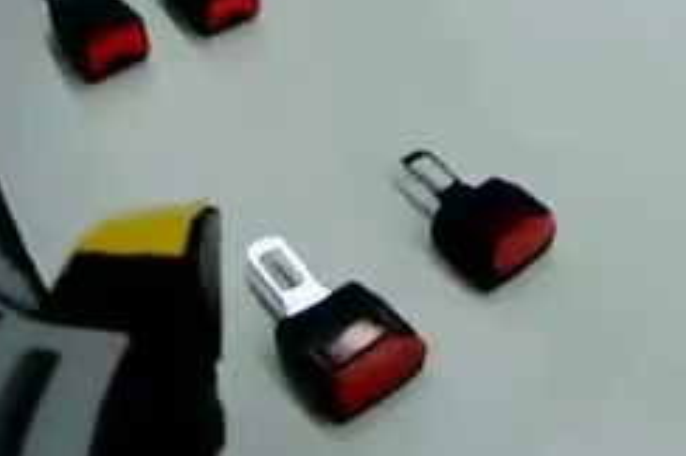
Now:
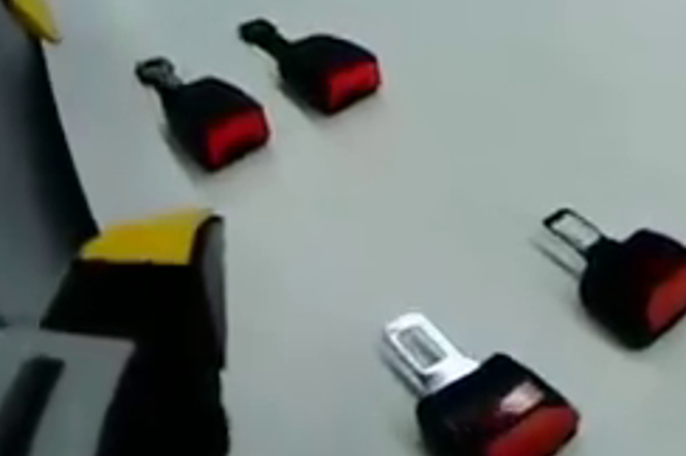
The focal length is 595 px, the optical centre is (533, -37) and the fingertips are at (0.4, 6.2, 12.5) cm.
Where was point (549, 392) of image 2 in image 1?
[399, 323]
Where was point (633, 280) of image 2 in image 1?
[484, 225]
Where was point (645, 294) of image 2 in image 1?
[494, 240]
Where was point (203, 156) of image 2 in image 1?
[84, 66]
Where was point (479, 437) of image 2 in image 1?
[335, 364]
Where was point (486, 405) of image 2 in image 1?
[341, 332]
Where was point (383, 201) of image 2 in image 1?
[252, 125]
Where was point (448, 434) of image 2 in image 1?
[306, 359]
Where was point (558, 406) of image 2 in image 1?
[407, 337]
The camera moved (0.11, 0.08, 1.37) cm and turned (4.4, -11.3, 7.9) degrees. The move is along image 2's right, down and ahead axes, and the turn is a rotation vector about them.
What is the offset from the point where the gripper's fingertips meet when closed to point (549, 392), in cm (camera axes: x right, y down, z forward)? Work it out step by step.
Same point in image 1: (399, 323)
Lens distortion: too large to triangulate
Depth: about 18.4 cm
Right of the camera: about 0.6 cm
Down from the camera: about 16.4 cm
Offset = (right, down, depth) - fingertips = (0.6, 16.4, 18.4) - (0.4, 6.2, 12.5) = (0.2, 10.2, 5.9) cm
Between the fingers? no
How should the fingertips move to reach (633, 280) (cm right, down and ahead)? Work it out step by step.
Same point in image 1: (484, 225)
Lens distortion: too large to triangulate
Depth: about 24.1 cm
Right of the camera: about 4.6 cm
Down from the camera: about 14.4 cm
Offset = (right, down, depth) - fingertips = (4.6, 14.4, 24.1) - (0.4, 6.2, 12.5) = (4.2, 8.2, 11.6) cm
Between the fingers? no
